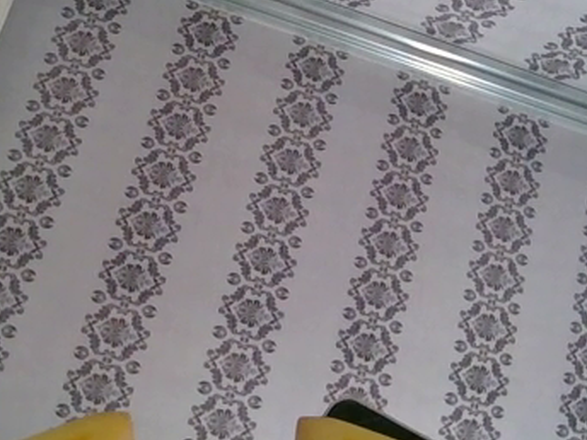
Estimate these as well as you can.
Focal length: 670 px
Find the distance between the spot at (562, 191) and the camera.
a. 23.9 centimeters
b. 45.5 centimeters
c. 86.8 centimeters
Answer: c
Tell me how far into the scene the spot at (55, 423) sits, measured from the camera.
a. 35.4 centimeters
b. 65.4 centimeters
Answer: b
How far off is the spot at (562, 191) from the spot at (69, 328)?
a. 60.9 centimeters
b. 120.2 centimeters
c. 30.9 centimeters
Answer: a
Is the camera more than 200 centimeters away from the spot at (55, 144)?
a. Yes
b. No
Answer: b
